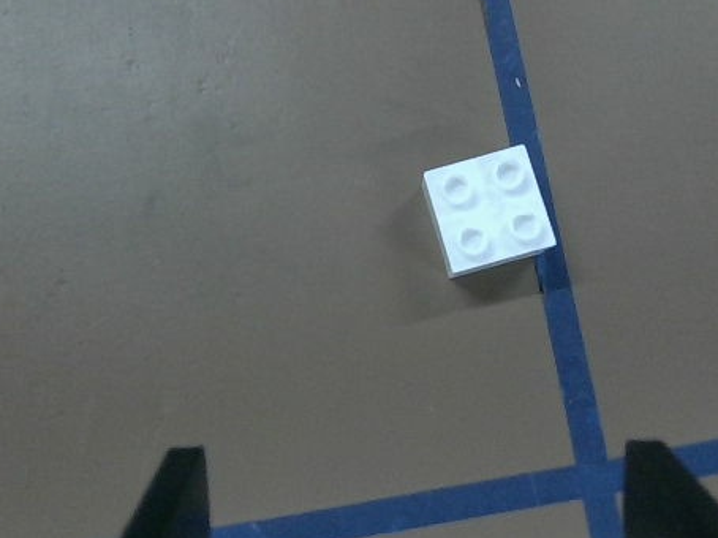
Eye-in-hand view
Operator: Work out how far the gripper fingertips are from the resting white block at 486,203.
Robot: It's 3.3 in.
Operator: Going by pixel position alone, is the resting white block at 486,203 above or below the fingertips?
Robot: In the image, the resting white block at 486,203 is above the fingertips.
